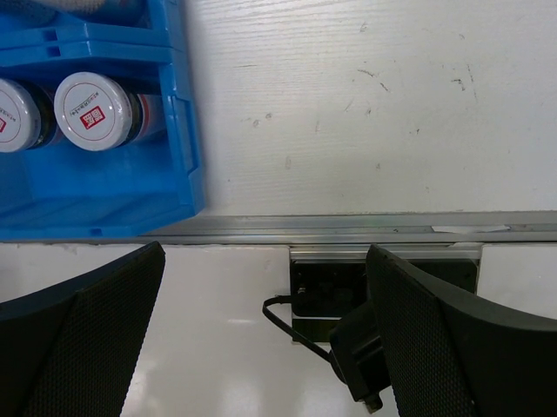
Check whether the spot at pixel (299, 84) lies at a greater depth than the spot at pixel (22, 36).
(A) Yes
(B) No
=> A
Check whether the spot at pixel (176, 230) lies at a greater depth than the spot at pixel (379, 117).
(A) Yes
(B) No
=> A
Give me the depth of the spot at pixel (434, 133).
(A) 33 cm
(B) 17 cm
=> A
